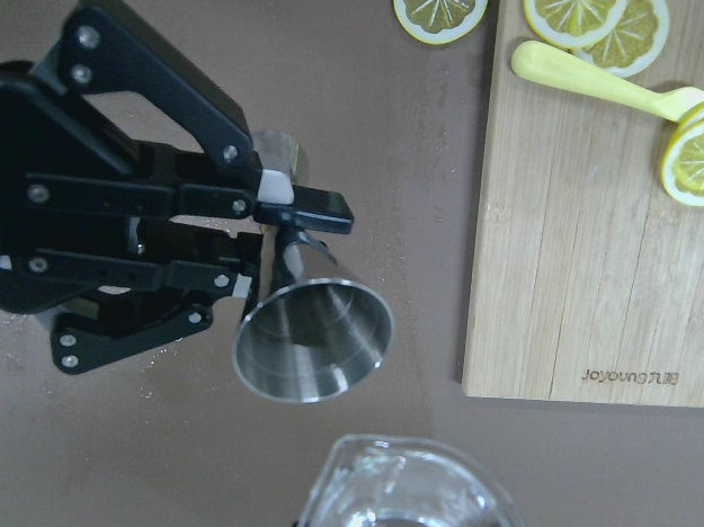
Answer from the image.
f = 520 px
[INFO] pixel of the steel cone-shaped jigger: (313, 337)
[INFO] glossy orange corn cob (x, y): can't see any glossy orange corn cob
